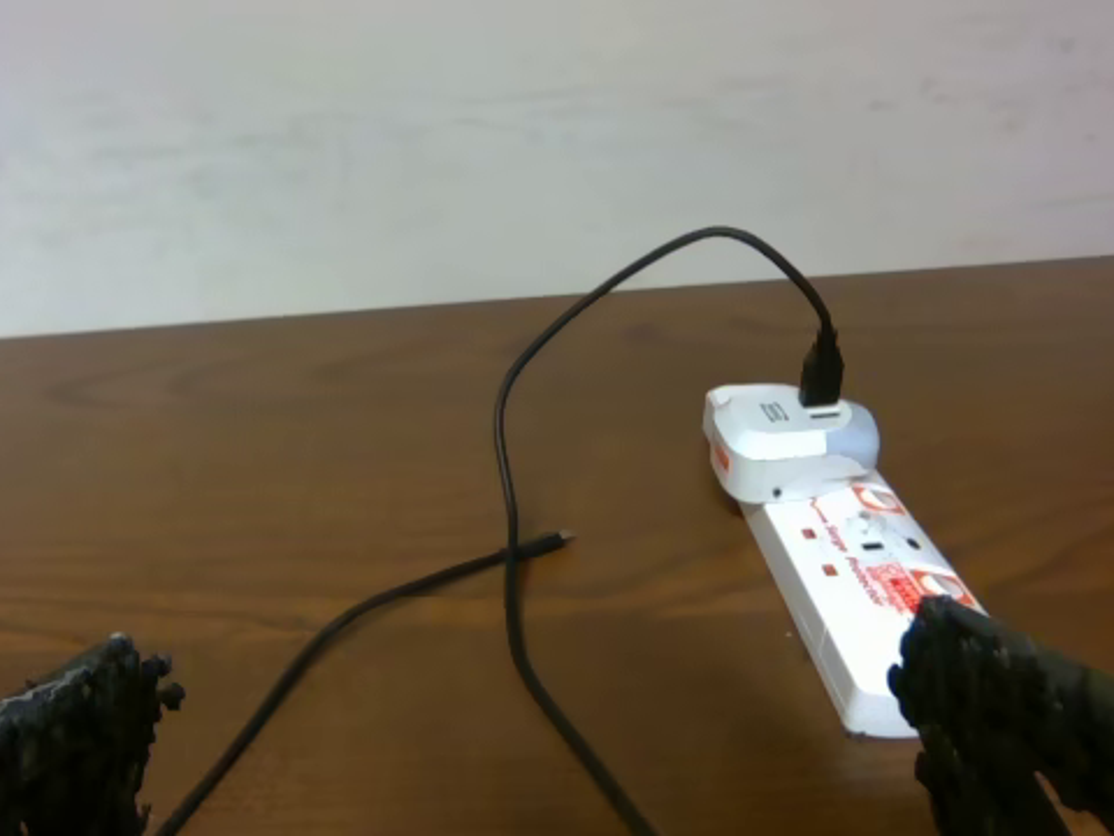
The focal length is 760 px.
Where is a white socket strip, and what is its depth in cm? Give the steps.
Pixel: (843, 546)
Edges: (801, 633), (946, 560)
Apparent size = √((946 - 801)² + (633 - 560)²) = 162 px
Physical size ≈ 6.5 cm
Depth = focal length · physical size / apparent size = 760 · 6.5 / 162 = 30.5 cm
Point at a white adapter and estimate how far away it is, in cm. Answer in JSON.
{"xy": [783, 437], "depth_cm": 32.6}
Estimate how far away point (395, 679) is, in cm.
29.8
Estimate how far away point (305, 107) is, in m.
0.538
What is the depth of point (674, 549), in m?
0.348
